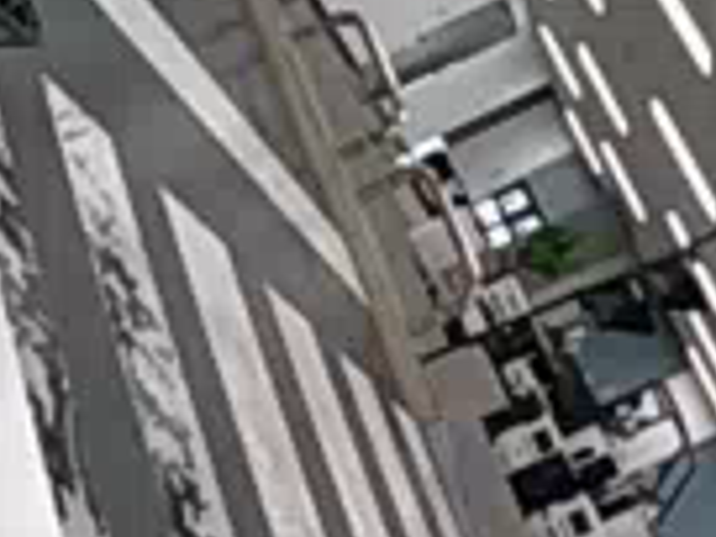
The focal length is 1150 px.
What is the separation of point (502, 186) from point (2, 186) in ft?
14.174

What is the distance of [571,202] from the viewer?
6732 millimetres

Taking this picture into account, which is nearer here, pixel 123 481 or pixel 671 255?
pixel 123 481

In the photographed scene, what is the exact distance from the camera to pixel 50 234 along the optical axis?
2.947 m

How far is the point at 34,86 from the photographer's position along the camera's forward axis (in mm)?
3365

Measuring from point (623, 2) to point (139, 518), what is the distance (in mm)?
5017

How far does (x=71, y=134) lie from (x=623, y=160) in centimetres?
400.2

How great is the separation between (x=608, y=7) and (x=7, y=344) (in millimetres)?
6412

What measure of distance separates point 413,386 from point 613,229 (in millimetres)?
1544

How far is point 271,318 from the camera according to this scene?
4721 mm

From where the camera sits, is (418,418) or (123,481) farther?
(418,418)

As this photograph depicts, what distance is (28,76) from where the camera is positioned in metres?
3.385

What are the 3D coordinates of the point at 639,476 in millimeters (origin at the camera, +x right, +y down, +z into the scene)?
(1854, 1367, 7329)

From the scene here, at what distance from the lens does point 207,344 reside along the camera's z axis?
146.47 inches

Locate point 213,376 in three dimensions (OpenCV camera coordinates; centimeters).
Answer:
(-44.8, 34.4, 363.8)

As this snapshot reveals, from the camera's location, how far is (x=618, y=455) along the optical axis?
287.60 inches

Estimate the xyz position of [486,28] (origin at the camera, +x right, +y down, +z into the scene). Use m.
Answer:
(0.758, -1.380, 6.662)

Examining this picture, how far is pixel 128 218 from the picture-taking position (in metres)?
3.592

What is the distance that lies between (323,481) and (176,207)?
1.153 m

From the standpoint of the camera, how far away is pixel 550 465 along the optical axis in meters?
7.371
